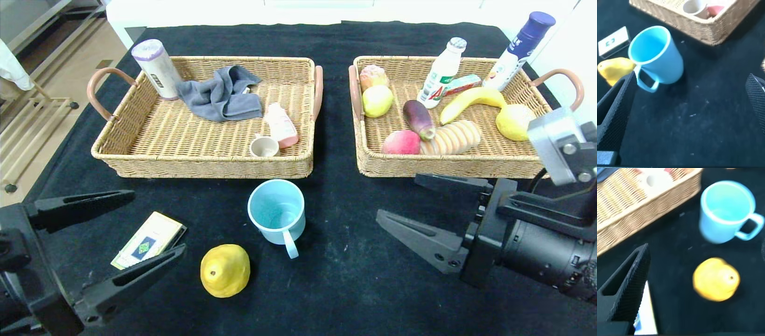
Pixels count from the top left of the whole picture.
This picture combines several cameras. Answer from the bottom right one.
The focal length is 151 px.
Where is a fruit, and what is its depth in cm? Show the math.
Location: (716, 280)
Opposite edges: (697, 267), (733, 294)
Size in the image = √((733 - 697)² + (294 - 267)²) = 45 px
Physical size ≈ 7.1 cm
Depth = focal length × physical size / size in the image = 151 × 7.1 / 45 = 23.8 cm
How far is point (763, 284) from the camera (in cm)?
28.4
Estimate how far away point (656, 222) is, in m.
0.32
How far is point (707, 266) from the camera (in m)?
0.24
